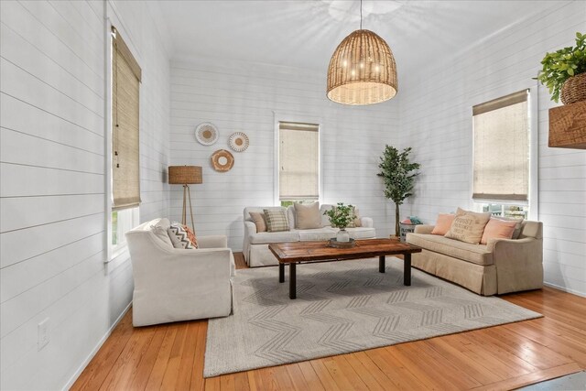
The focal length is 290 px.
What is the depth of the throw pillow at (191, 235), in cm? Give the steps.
Endpoints: (185, 224), (196, 248)
True size ≈ 26.6 cm
Size in the image = sqrt((196 - 185)^2 + (248 - 224)^2) = 26 px
Depth = focal length * true size / size in the image = 290 * 26.6 / 26 = 296.7 cm
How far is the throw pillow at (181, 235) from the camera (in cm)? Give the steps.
Endpoints: (168, 235), (194, 236)
True size ≈ 24.9 cm
Size in the image = sqrt((194 - 168)^2 + (236 - 235)^2) = 26 px
Depth = focal length * true size / size in the image = 290 * 24.9 / 26 = 277.7 cm
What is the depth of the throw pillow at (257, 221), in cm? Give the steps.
Endpoints: (255, 211), (260, 232)
True size ≈ 35.4 cm
Size in the image = sqrt((260 - 255)^2 + (232 - 211)^2) = 22 px
Depth = focal length * true size / size in the image = 290 * 35.4 / 22 = 466.6 cm
